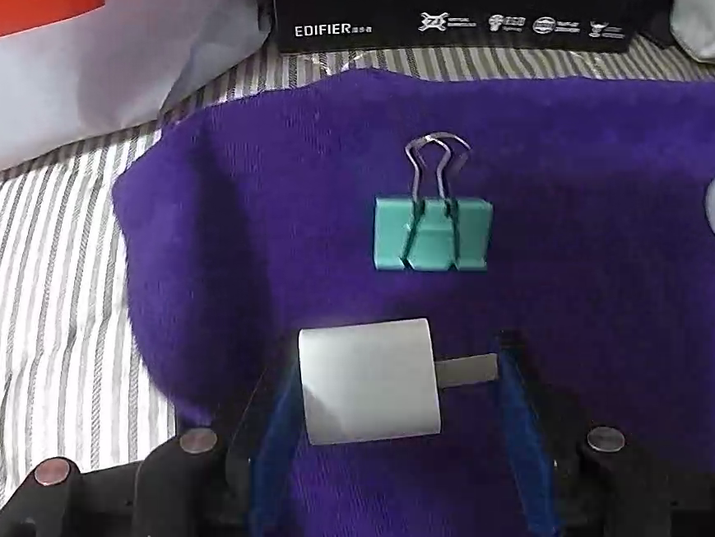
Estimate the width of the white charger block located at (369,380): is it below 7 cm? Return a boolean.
True
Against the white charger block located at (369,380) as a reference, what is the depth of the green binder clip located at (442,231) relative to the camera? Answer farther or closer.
Farther
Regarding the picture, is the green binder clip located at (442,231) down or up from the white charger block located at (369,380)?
Up
